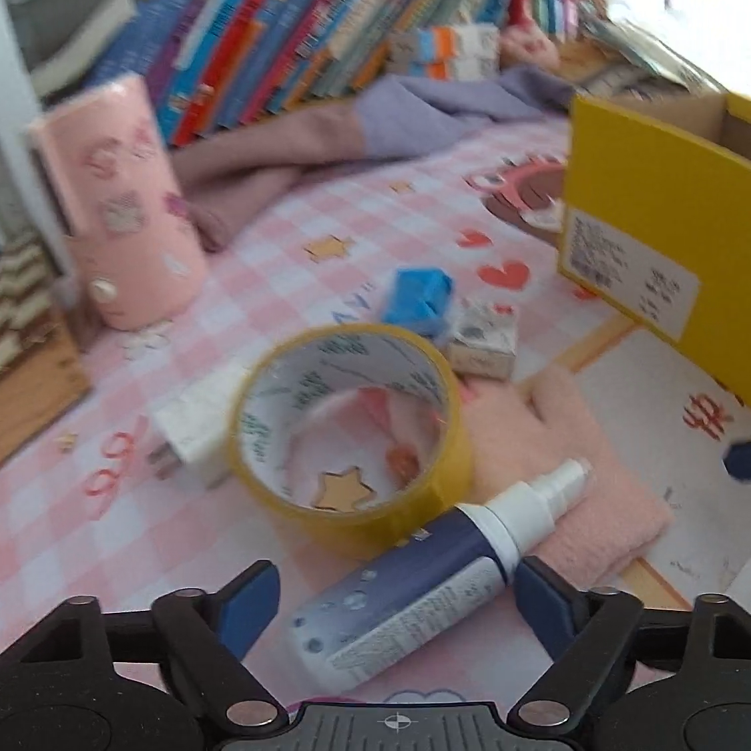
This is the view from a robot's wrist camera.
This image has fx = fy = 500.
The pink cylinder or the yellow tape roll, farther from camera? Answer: the pink cylinder
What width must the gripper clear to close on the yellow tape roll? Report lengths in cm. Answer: 8.1 cm
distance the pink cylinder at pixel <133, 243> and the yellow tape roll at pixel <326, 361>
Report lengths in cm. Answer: 16.7 cm
